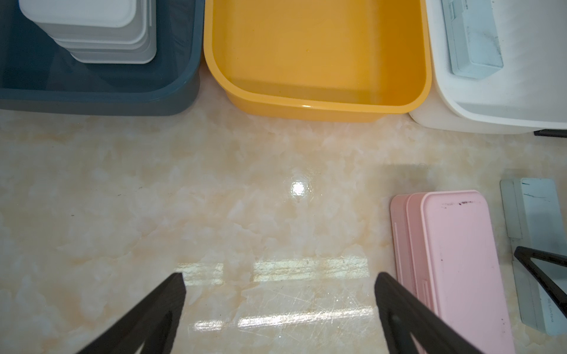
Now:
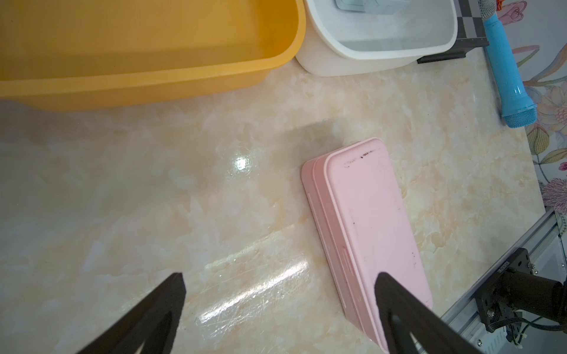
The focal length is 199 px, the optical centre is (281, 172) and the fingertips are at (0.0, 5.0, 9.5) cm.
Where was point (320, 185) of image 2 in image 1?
[412, 217]
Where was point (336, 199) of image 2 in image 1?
[428, 233]
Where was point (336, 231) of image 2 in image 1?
[420, 262]
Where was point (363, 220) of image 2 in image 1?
[452, 261]
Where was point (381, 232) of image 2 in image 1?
[468, 281]
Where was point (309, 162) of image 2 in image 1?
[402, 196]
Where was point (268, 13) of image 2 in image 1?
[394, 71]
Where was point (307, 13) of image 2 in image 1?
[433, 76]
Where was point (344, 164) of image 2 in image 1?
[442, 204]
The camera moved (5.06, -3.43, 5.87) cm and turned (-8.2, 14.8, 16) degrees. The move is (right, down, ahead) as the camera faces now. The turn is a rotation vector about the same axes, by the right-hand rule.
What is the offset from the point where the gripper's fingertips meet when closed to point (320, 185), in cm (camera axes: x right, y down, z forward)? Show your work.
Same point in image 1: (412, 217)
Lens distortion: small
Corrected for the turn = (412, 217) rotated by (8.2, -14.8, -16) degrees = (350, 158)
Parallax in x = 350 − 320 = 30 px
Pixels from centre = 350 − 281 = 69 px
Depth = (focal length × move right − pixels from centre × move ahead) ÷ parallax = (199 × 5.06 − 69 × 5.87) ÷ 30 = (1006.94 − 405.03) ÷ 30 = 601.91 ÷ 30 = 20.1 cm
Right of the camera = (x − centre x) × depth ÷ focal length = (320 − 281) × 20.1 ÷ 199 = 3.9 cm
Down from the camera = (y − centre y) × depth ÷ focal length = (185 − 172) × 20.1 ÷ 199 = 1.3 cm
From the fingertips = (right, down, depth) − fingertips = (3.9, 1.3, 20.1) − (0.0, 5.0, 9.5) = (3.9, -3.7, 10.6) cm
Would closing now pinch that exact spot? no
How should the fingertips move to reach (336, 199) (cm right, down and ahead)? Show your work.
Same point in image 1: (428, 233)
Lens distortion: small, but non-square pixels can throw off triangulation
Depth ≈ 18.9 cm
Right of the camera ≈ 5.3 cm
Down from the camera ≈ 2.4 cm
From the fingertips = (right, down, depth) − fingertips = (5.3, 2.4, 18.9) − (0.0, 5.0, 9.5) = (5.3, -2.6, 9.4) cm
Would closing now pinch that exact spot? no
